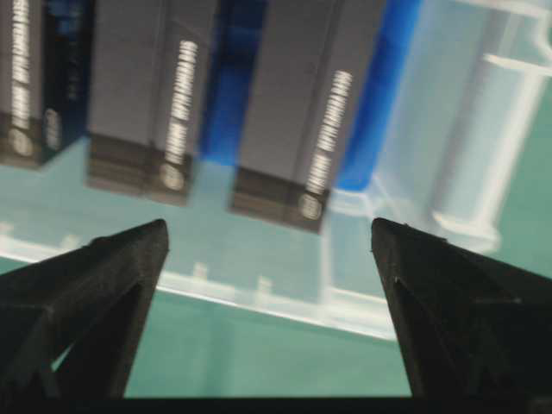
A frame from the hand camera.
what depth is the spot at (530, 71) at
Answer:
0.216 m
I want to know how far the spot at (470, 17) is from the camera.
Answer:
0.261 m
The spot at (417, 260) is it farther from camera than the spot at (166, 72)? Write 1 for yes and 0 for no.
Answer:
0
Checking: how far is the spot at (463, 228) from my camera right now?
Answer:
0.238 m
is the spot at (139, 356) closer than 0.2 m to the camera
Write 1 for yes and 0 for no.
Answer:
0
Report the depth value at the spot at (264, 219).
Answer:
0.289 m
Compute the norm of the vector from the spot at (463, 228) to the spot at (264, 219).
Answer:
0.099 m
